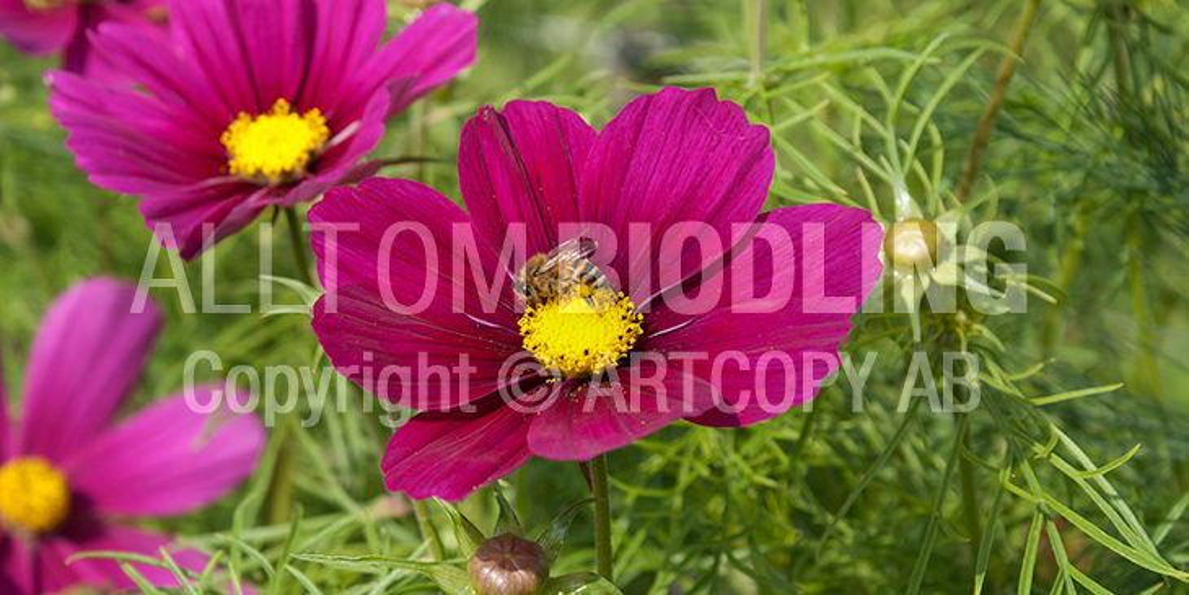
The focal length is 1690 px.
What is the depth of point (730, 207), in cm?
22.8
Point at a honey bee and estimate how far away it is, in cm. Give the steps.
Location: (561, 274)
Opposite edges: (513, 287), (595, 264)
Apparent span = √((595 - 513)² + (287 - 264)²) = 85 px
Physical span ≈ 1.2 cm
Distance from the camera = focal length × physical span / apparent span = 1690 × 1.2 / 85 = 23.9 cm
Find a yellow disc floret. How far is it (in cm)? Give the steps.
Location: (580, 331)
Opposite edges: (525, 338), (639, 325)
Apparent span = √((639 - 525)² + (338 - 325)²) = 115 px
Physical span ≈ 1.6 cm
Distance from the camera = focal length × physical span / apparent span = 1690 × 1.6 / 115 = 23.5 cm
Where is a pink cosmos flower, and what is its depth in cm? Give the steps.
Location: (569, 338)
Opposite edges: (320, 333), (881, 235)
Apparent span = √((881 - 320)² + (333 - 235)²) = 569 px
Physical span ≈ 7.7 cm
Distance from the camera = focal length × physical span / apparent span = 1690 × 7.7 / 569 = 22.9 cm
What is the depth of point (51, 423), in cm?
33.2
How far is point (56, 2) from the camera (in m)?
0.330
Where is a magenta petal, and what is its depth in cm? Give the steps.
Location: (785, 328)
Opposite edges: (691, 419), (868, 212)
Apparent span = √((868 - 691)² + (419 - 212)²) = 272 px
Physical span ≈ 3.5 cm
Distance from the camera = focal length × physical span / apparent span = 1690 × 3.5 / 272 = 21.7 cm
